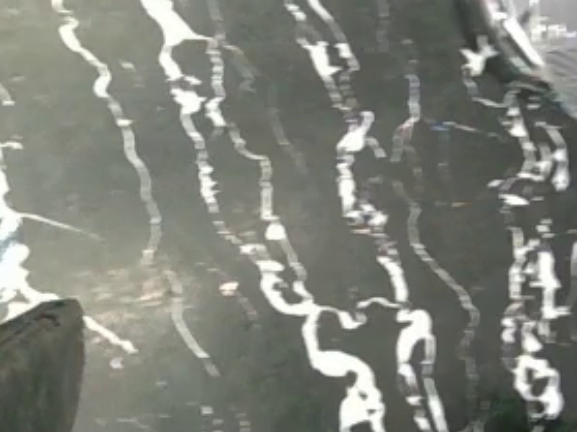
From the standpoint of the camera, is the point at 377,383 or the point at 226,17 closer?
the point at 226,17

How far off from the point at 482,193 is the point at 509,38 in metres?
0.08

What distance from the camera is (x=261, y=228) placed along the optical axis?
397mm

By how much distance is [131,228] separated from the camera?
0.37m

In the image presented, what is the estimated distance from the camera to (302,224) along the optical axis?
1.330 ft

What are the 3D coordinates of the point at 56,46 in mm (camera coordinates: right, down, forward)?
(-88, -65, 352)

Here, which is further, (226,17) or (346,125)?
(346,125)

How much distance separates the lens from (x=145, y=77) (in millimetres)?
368

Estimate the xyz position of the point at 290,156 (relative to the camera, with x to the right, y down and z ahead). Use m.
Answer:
(0.002, -0.027, 0.400)

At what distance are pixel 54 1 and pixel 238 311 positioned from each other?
0.487 ft

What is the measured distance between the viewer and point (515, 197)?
18.07 inches

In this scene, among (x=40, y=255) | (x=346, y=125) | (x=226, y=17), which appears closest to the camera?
(x=40, y=255)

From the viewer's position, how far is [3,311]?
0.35m

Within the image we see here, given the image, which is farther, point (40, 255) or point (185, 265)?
point (185, 265)

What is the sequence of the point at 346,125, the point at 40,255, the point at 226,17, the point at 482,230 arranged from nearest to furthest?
the point at 40,255 < the point at 226,17 < the point at 346,125 < the point at 482,230

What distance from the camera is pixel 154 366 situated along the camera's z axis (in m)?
0.38

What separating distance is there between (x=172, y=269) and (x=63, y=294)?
0.05 m

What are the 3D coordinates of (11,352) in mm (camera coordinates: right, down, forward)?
(-37, 18, 123)

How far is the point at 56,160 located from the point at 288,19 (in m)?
0.12

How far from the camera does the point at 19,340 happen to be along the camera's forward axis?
0.13 m

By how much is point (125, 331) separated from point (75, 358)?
22.8 centimetres

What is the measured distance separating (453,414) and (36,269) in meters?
0.22

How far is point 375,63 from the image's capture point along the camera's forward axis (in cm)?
41.4
